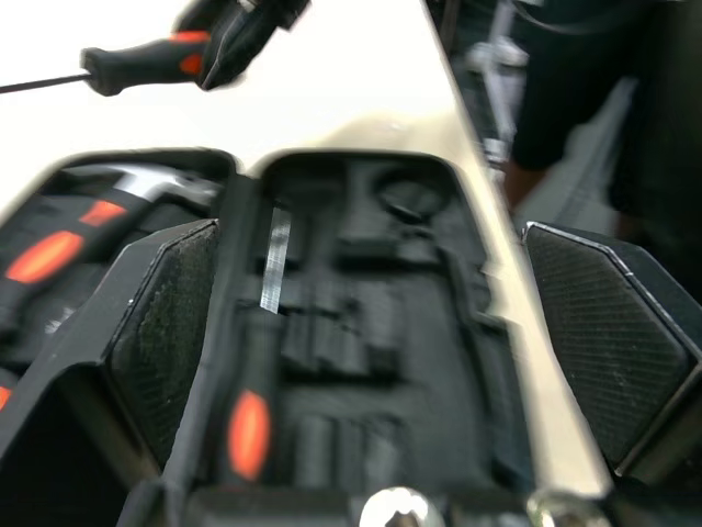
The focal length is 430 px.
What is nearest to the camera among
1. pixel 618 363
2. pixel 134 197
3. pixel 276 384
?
pixel 618 363

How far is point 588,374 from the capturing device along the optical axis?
0.245 ft

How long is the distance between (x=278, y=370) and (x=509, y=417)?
0.106 meters

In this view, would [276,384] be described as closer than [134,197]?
Yes

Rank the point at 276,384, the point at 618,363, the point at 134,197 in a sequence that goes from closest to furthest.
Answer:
the point at 618,363 < the point at 276,384 < the point at 134,197

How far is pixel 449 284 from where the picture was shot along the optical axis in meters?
0.246

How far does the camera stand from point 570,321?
80 millimetres

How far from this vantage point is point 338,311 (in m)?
0.229

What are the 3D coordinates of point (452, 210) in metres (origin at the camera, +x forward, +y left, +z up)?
(0.276, -0.065, 0.033)

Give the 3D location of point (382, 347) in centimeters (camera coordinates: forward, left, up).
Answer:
(22.0, -1.6, -4.4)

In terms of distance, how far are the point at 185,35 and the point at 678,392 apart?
0.297 metres

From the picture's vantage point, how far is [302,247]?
0.262 meters

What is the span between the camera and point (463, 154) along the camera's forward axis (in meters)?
0.376

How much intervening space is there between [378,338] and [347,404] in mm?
37

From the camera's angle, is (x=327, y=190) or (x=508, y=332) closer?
(x=508, y=332)

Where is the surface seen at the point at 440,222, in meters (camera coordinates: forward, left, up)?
(0.272, -0.056, 0.025)

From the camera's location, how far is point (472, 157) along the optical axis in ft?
1.220

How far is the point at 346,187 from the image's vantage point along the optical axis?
292 millimetres

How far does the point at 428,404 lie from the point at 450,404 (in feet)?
0.035

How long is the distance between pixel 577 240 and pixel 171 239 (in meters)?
0.073

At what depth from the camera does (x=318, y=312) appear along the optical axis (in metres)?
0.227

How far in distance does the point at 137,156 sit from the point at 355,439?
0.239 meters

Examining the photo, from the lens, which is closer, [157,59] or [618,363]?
[618,363]
